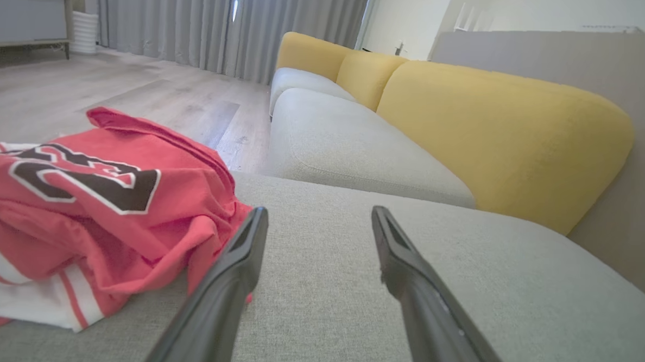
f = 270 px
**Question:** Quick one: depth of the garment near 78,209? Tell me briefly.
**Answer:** Close to 14.9 cm.

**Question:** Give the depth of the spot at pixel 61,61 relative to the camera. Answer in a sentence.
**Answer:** I'd estimate 200.1 cm.

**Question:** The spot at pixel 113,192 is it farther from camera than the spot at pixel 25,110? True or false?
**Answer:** False.

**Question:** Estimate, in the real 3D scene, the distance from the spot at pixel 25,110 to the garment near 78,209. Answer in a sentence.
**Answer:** They're about 163.9 cm apart.

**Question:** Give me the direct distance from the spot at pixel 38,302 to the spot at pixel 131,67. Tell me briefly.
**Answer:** Close to 296.5 cm.

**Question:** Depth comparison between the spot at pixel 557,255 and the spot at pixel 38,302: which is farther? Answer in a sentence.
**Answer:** It's the spot at pixel 557,255.

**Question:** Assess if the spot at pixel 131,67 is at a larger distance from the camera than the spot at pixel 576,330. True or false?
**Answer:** True.

